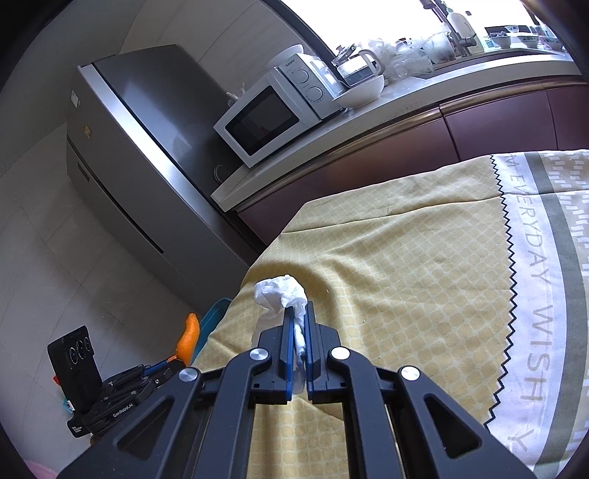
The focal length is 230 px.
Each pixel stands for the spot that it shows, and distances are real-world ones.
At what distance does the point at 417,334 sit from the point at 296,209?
59.1 cm

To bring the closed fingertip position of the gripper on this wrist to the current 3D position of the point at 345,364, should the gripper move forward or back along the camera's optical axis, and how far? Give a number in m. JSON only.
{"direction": "back", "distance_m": 0.060}

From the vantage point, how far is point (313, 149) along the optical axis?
528 mm

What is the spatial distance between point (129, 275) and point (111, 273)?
14.0cm

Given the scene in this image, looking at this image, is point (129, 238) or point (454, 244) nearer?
point (454, 244)

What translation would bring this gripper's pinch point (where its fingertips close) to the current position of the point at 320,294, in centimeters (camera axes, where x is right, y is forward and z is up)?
(2.6, 11.3, -0.7)

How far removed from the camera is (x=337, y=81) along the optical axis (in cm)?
70.4

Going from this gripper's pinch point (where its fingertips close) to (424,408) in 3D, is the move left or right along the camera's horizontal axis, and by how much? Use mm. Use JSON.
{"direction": "right", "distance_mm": 36}

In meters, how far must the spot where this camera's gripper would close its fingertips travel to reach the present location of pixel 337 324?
0.078

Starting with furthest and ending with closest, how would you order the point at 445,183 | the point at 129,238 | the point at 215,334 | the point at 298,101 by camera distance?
the point at 129,238 → the point at 298,101 → the point at 215,334 → the point at 445,183

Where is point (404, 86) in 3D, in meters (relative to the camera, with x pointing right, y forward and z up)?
(0.299, 0.441, 0.466)

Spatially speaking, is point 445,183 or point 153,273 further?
point 153,273

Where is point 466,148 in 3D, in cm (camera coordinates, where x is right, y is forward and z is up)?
(39.7, 37.3, 24.9)

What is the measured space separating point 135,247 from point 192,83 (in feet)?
3.269

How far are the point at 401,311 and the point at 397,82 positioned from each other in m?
0.795

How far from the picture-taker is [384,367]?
14.6 cm

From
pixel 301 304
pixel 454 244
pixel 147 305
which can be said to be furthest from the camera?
pixel 147 305

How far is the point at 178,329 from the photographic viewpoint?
4.584ft

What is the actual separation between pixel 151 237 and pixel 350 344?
1125 millimetres

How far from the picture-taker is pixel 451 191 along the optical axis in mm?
208

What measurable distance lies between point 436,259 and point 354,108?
1.914ft

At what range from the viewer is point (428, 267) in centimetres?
18.0

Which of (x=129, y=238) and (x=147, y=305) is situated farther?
(x=147, y=305)

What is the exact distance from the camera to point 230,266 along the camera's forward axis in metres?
0.902

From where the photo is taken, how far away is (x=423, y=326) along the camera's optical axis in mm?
148

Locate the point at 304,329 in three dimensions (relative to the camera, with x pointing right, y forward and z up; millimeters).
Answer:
(4, 95, -32)

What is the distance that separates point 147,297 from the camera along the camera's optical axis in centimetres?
128.3
